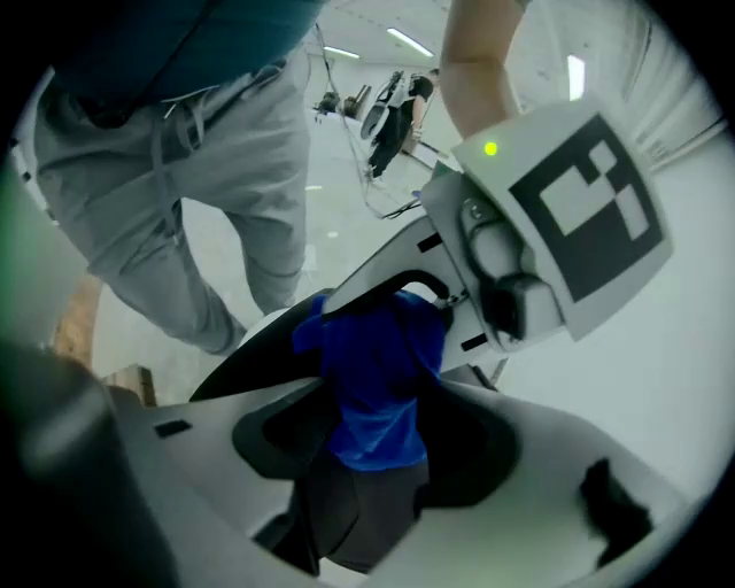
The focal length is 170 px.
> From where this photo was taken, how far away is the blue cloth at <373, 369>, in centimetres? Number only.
9.7
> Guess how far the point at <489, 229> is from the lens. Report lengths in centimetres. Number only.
7.9
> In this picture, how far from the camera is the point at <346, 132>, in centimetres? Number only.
255.3
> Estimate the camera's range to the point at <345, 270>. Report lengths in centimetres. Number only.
136.3
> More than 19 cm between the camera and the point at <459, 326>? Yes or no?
no
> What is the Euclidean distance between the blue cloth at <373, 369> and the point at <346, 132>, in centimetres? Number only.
396.0
